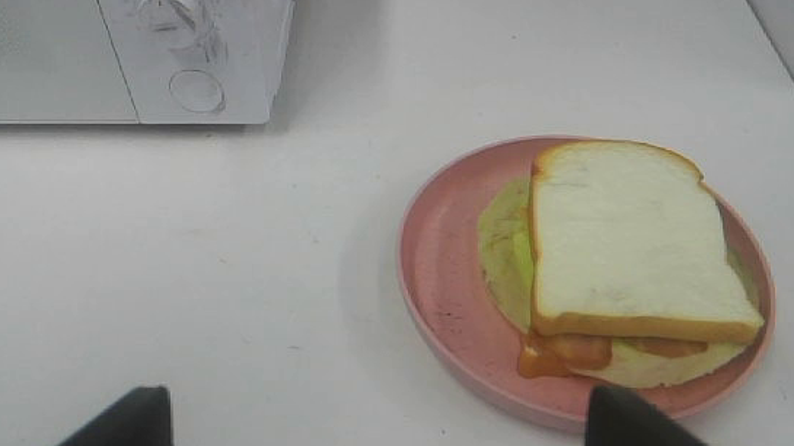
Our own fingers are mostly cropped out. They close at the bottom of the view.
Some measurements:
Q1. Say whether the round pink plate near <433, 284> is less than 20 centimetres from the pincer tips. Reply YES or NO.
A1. NO

